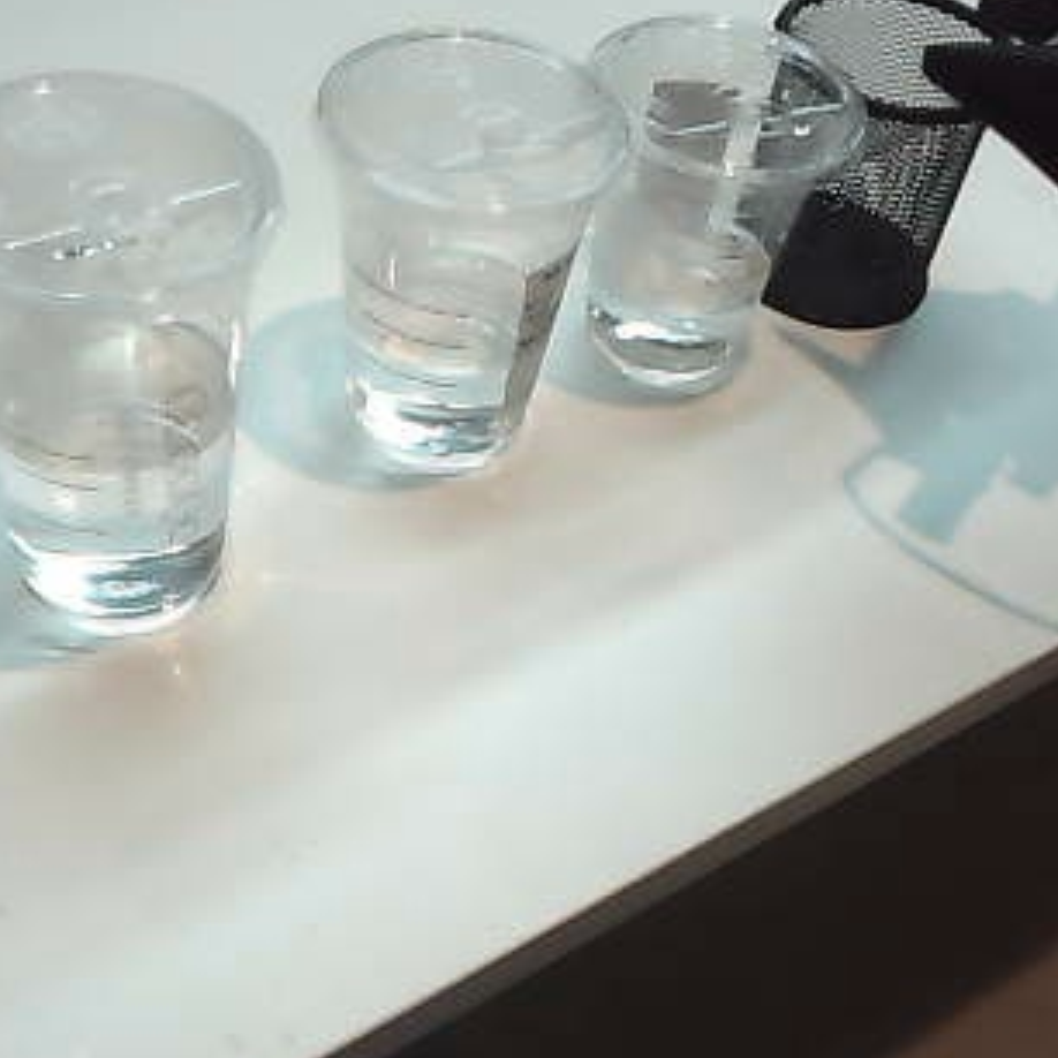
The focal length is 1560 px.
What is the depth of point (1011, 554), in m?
0.56
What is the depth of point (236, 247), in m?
0.39
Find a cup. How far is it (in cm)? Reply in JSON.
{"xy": [91, 212], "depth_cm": 39.2}
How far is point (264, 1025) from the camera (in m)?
0.41
